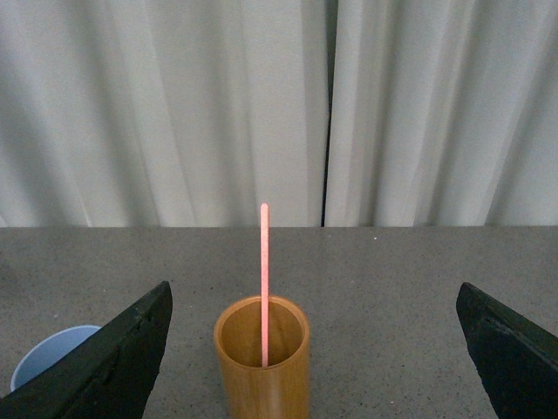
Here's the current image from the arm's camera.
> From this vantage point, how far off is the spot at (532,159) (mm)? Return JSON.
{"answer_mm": 608}
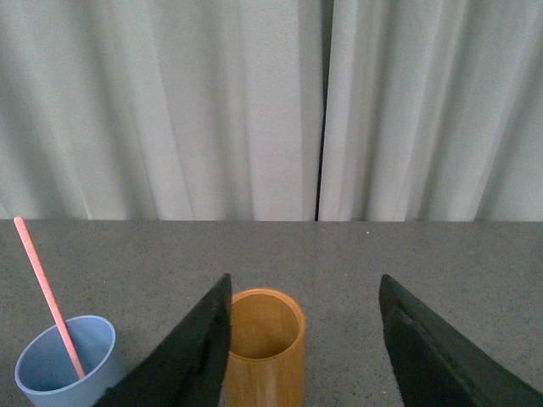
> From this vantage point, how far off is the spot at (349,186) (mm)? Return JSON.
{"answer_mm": 632}
